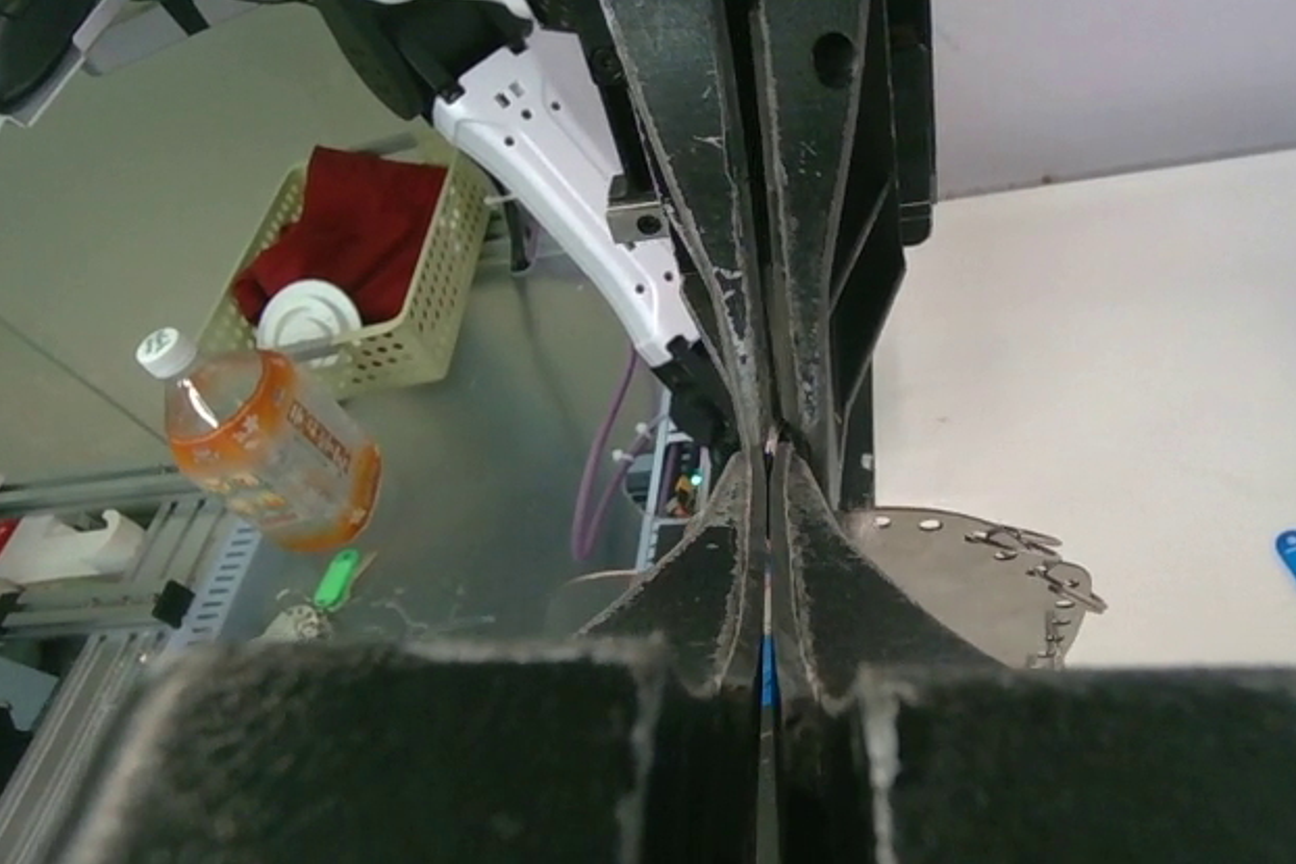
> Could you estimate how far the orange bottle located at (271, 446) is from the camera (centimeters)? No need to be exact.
61
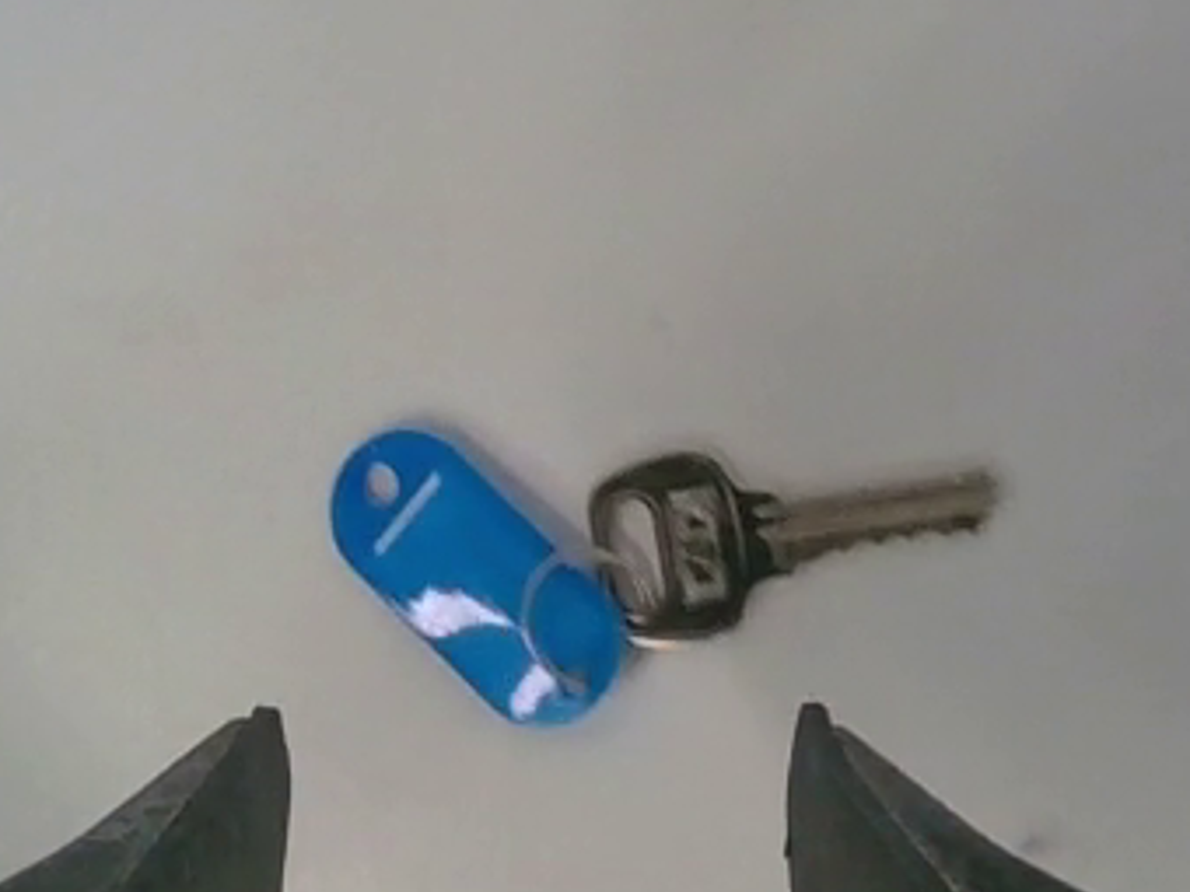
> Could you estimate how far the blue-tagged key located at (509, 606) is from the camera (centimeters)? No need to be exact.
20
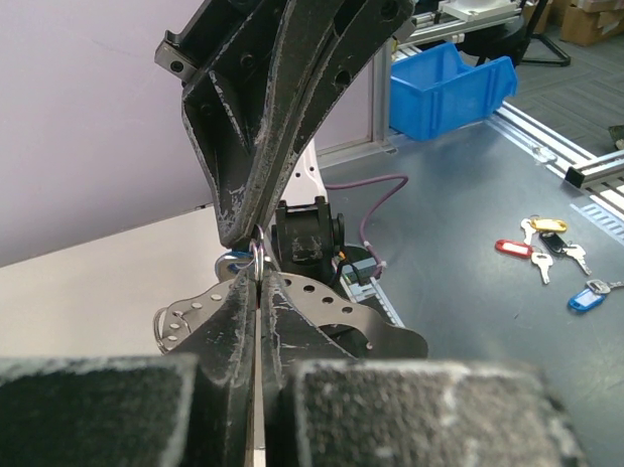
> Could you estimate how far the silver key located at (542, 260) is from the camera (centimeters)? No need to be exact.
59
